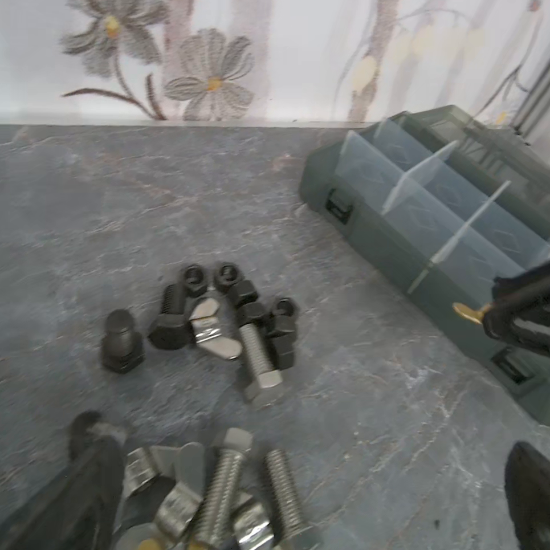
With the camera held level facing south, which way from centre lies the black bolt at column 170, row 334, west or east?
East.
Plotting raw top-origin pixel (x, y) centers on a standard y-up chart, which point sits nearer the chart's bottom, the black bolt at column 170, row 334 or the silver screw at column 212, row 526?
The black bolt.
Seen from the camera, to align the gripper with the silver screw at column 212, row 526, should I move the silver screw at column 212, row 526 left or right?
Right.
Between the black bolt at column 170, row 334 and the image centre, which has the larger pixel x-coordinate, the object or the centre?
The centre.
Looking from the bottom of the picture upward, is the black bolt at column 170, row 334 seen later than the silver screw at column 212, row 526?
Yes.
